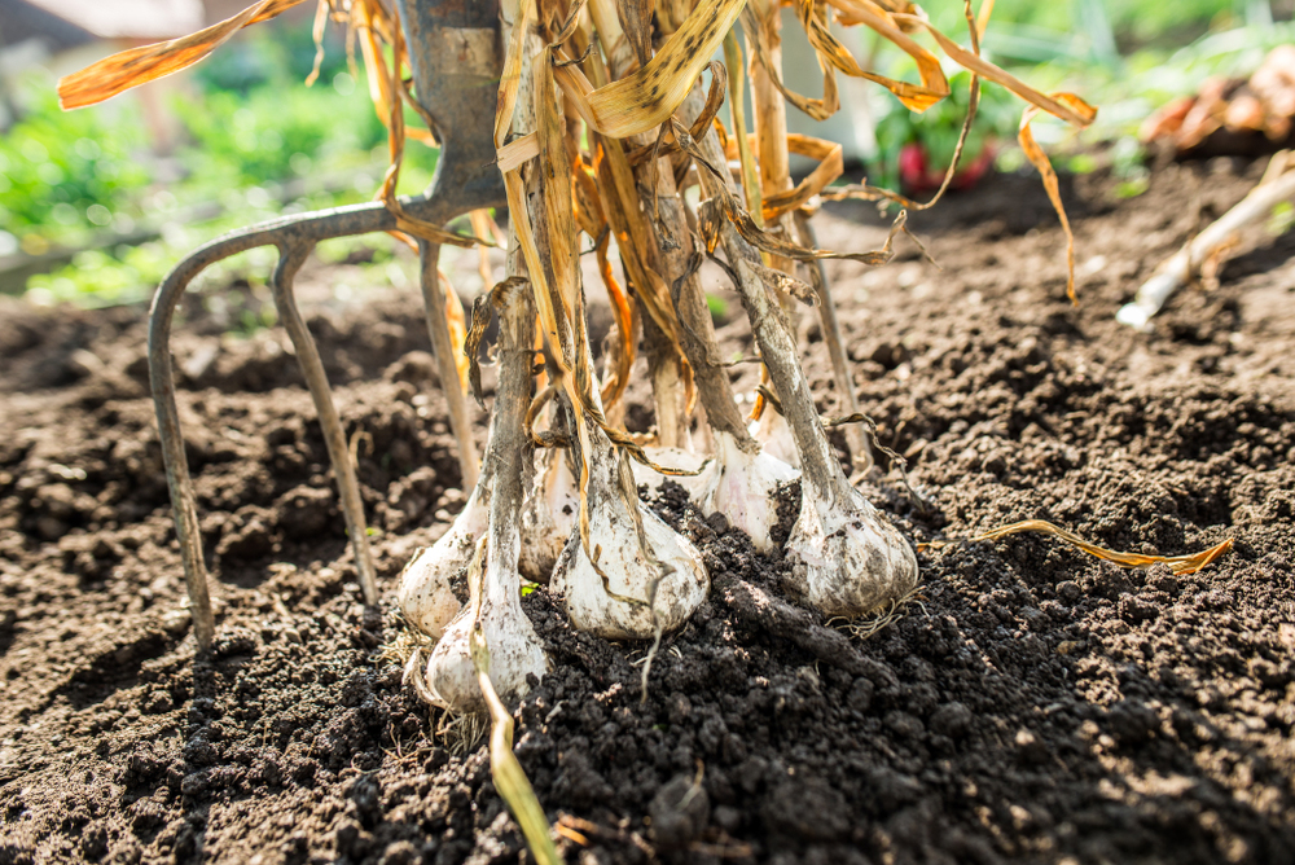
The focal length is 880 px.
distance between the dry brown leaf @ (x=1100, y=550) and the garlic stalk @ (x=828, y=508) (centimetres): 8.6
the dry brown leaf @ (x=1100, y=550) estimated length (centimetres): 9.9
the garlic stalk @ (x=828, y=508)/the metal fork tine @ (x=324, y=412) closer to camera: garlic stalk
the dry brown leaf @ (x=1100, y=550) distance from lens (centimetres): 27.8
